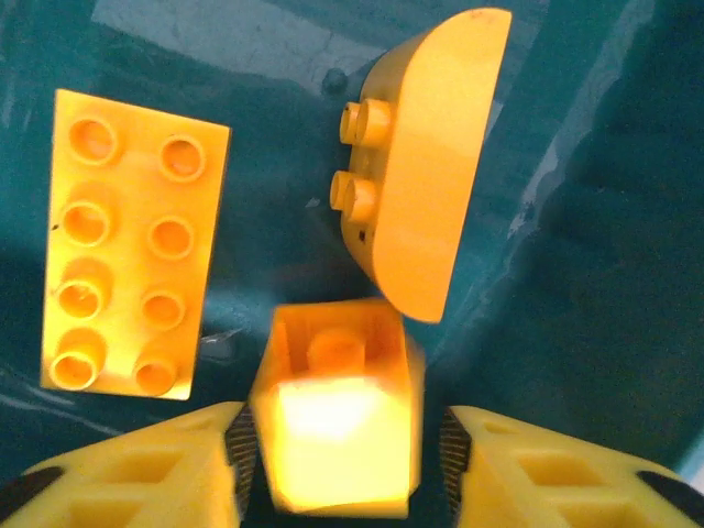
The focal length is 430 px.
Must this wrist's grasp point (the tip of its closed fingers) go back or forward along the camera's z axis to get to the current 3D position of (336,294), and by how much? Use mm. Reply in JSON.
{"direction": "forward", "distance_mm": 31}

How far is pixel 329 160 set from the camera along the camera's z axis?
4.50 inches

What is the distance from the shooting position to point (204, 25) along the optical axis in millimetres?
99

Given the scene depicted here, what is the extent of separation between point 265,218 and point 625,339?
0.090m

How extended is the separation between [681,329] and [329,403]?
0.236 feet

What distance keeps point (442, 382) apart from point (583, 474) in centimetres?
6.6

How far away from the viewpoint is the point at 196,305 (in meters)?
0.095

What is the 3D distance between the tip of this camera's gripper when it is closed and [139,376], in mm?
48

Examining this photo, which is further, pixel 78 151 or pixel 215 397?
pixel 215 397

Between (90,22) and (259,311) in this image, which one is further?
(259,311)

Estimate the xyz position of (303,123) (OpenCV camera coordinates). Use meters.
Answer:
(-0.011, -0.037, 0.110)

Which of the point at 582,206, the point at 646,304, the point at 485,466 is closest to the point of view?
the point at 485,466

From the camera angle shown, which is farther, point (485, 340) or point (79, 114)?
point (485, 340)

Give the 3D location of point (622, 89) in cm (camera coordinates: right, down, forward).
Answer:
(7.5, -4.8, 11.6)

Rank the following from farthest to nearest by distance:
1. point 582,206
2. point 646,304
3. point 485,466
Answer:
point 582,206
point 646,304
point 485,466

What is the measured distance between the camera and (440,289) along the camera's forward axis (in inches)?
3.59

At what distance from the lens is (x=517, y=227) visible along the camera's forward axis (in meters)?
0.130

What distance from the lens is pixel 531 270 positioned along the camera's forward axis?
0.399 feet

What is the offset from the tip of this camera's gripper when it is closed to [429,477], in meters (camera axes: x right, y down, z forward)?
(0.023, 0.024, 0.025)

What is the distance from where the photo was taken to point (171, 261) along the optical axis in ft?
0.300

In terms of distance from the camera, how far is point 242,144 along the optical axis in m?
0.108

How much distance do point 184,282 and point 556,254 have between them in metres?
0.095

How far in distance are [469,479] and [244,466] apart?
4.6cm

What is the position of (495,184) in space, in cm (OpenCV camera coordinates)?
(4.4, -2.4, 12.5)

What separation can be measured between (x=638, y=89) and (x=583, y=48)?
0.062 ft

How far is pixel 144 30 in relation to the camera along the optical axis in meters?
0.097

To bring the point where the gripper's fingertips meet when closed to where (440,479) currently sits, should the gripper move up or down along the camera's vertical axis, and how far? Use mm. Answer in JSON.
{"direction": "down", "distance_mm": 23}
